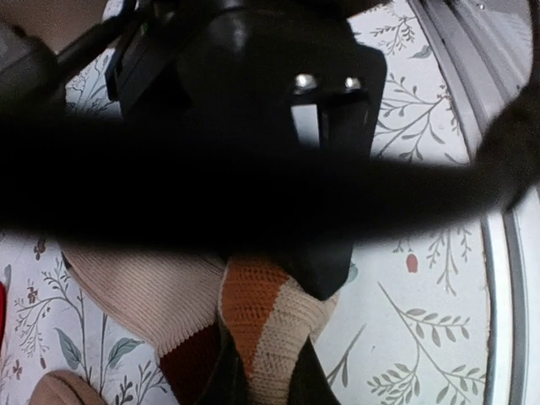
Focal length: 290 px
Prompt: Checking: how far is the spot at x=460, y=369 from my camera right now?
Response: 8.5 cm.

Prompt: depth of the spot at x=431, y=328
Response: 9.7 cm.

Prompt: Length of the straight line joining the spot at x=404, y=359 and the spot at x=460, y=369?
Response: 2.6 cm.

